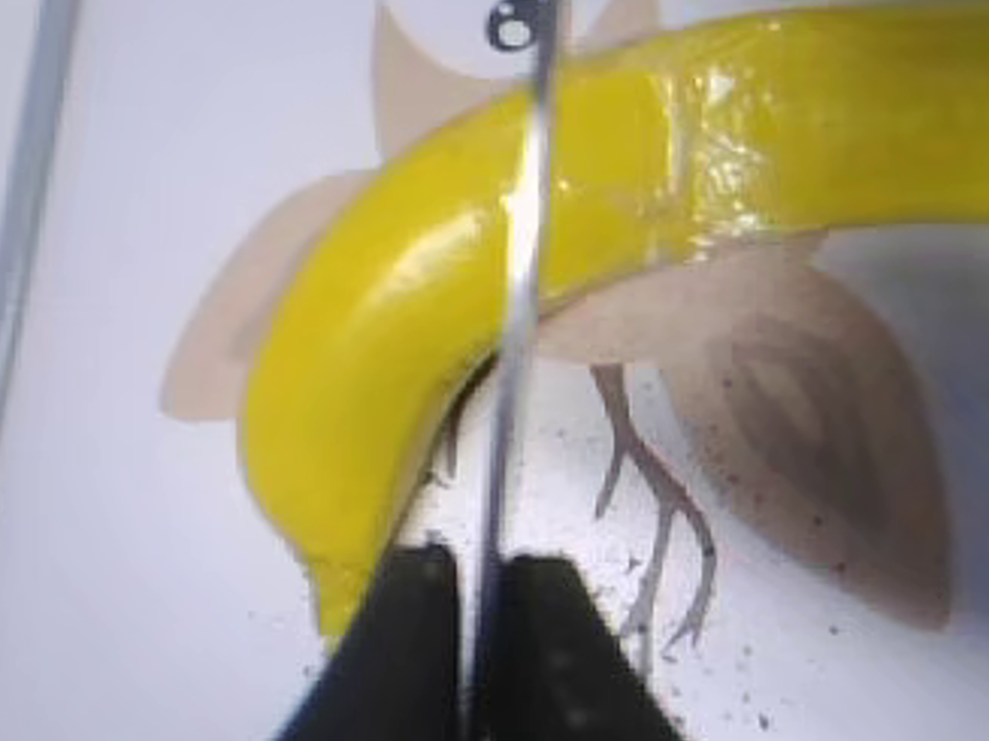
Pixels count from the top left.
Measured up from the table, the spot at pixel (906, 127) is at 29 millimetres.
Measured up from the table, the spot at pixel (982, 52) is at 26 millimetres.
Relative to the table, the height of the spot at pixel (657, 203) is 28 millimetres.
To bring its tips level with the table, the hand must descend 138 millimetres.
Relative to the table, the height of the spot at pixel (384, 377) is 30 millimetres.
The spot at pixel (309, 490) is 26 millimetres above the table.
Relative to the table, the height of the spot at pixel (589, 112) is 29 millimetres.
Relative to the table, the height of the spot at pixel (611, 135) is 30 millimetres.
